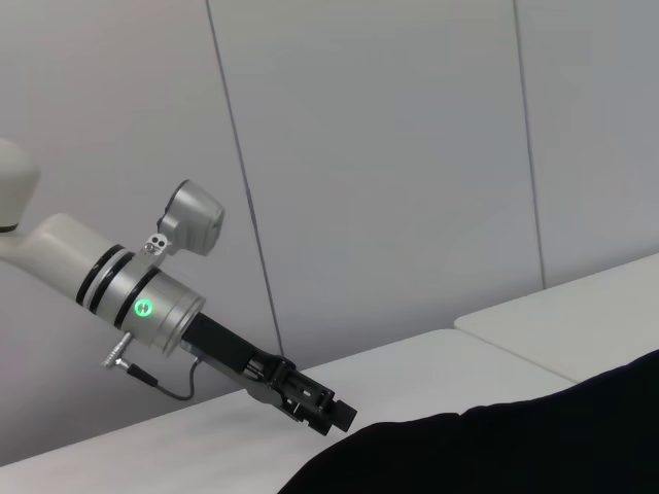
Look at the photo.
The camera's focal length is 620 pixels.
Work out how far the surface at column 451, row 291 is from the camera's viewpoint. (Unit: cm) About 86.5 cm.
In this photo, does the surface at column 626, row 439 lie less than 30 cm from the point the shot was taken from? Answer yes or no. No
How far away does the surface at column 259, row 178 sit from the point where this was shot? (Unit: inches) That's 30.1 in.
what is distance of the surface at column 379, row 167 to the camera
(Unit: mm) Roughly 803 mm from the viewpoint.
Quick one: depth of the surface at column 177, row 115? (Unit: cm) That's 72.5 cm.
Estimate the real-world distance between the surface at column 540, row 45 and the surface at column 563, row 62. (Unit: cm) Somewhere around 4.3 cm.
